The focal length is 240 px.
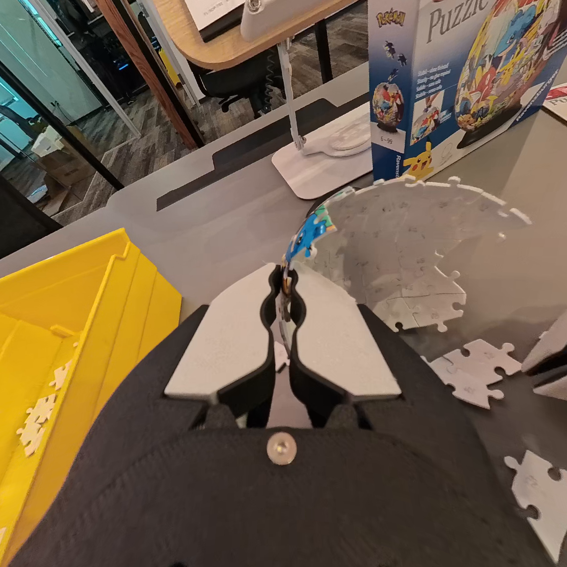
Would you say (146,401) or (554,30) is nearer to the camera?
(146,401)

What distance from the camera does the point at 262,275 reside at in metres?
0.113

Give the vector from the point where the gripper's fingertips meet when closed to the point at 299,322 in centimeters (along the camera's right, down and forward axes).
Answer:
(0.6, 2.6, -4.8)

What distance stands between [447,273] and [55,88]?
22.373 feet

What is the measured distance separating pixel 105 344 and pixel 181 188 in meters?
0.378

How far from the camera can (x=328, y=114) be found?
435mm

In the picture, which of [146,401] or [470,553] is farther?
[146,401]

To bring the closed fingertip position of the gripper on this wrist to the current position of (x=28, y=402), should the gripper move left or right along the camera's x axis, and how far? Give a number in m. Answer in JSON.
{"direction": "left", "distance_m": 0.289}

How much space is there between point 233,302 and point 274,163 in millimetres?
364

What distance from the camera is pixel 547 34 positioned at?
0.209 meters

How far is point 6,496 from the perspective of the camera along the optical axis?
8.69 inches

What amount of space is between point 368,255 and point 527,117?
282 mm

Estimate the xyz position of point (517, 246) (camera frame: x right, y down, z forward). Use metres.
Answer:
(0.195, -0.031, 0.198)

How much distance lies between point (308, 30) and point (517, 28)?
4.648 metres

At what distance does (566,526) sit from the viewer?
0.116 metres

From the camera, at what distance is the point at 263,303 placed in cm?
9.5

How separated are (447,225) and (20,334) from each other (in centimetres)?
44.9

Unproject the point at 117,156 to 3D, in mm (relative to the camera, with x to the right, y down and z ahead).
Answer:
(-2179, -1677, 3131)

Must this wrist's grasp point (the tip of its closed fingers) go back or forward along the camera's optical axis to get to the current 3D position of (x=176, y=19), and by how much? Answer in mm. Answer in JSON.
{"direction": "forward", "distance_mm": 74}

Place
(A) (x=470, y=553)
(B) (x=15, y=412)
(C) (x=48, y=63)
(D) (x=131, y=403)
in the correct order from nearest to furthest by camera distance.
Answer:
(A) (x=470, y=553) → (D) (x=131, y=403) → (B) (x=15, y=412) → (C) (x=48, y=63)

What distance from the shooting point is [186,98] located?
347.4 centimetres

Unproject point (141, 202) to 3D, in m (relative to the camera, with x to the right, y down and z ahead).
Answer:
(-0.293, -0.167, 0.490)

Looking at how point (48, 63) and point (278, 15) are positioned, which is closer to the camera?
point (278, 15)

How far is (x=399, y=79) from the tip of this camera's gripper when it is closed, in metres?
0.187

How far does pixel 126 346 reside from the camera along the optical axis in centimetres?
18.8

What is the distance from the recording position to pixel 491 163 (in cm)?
25.4

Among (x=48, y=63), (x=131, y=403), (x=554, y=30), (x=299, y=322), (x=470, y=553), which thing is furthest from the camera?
(x=48, y=63)
